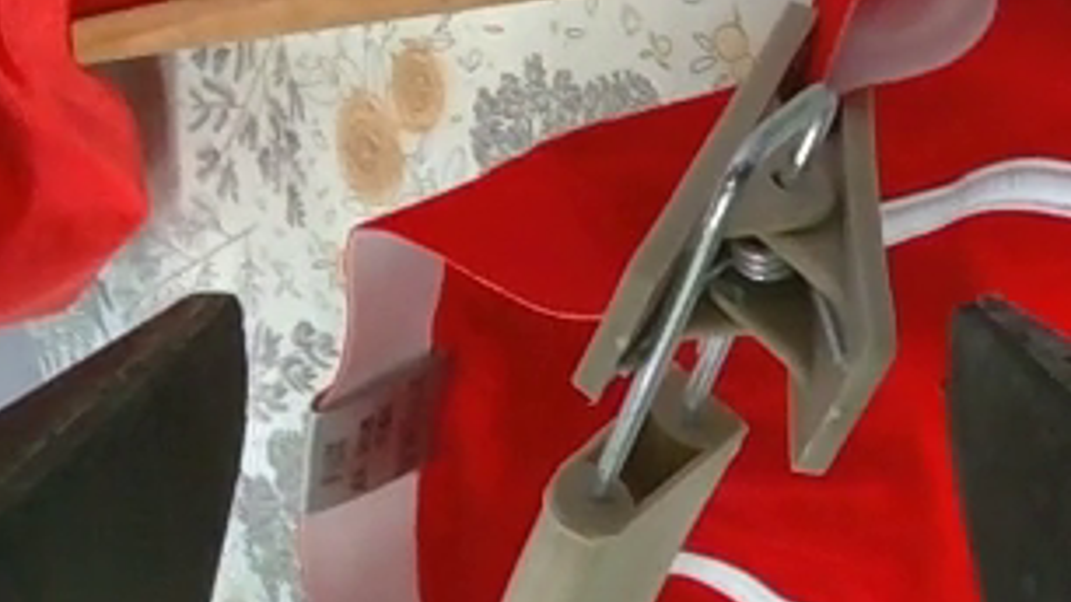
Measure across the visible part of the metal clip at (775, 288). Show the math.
Real size ≈ 2.7 cm
Edges: (659, 218), (890, 357)
Apparent size = √((890 − 659)² + (357 − 218)²) = 270 px
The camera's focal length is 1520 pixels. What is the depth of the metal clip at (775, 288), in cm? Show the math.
Depth = focal length × real size / apparent size = 1520 × 2.7 / 270 = 15.2 cm
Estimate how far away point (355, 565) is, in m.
0.30
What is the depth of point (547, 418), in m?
0.29
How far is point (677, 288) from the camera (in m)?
0.15
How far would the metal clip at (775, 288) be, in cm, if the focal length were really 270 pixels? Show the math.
Depth = focal length × real size / apparent size = 270 × 2.7 / 270 = 2.7 cm
